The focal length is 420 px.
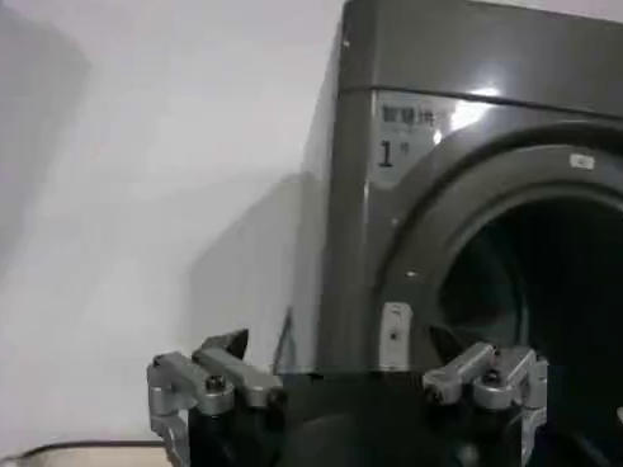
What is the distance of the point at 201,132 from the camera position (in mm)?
1336

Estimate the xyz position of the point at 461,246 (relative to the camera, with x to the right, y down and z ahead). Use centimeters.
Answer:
(19.3, 1.7, 53.3)

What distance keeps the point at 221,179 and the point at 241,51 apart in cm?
44.3

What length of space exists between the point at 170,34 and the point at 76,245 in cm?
73.0

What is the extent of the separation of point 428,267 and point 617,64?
381mm

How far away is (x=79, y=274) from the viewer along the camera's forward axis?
4.027 ft

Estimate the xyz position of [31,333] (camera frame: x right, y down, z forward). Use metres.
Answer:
(-0.786, 0.280, 1.188)

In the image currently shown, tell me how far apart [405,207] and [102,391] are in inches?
42.59

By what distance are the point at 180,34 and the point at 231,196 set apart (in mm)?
562

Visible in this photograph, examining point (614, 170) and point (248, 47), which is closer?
point (614, 170)

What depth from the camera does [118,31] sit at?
135.8cm

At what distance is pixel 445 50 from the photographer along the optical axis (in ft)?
1.76

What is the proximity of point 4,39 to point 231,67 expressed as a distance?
0.69 m

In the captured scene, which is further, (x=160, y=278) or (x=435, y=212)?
(x=160, y=278)

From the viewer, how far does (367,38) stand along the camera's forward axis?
0.54 m

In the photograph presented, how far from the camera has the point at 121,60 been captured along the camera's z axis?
134.4cm

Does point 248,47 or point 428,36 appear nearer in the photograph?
point 428,36

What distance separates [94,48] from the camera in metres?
1.34

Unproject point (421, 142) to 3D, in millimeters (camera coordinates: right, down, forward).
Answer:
(139, -114, 523)

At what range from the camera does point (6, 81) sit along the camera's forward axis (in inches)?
50.89

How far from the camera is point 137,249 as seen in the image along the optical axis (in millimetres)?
1258
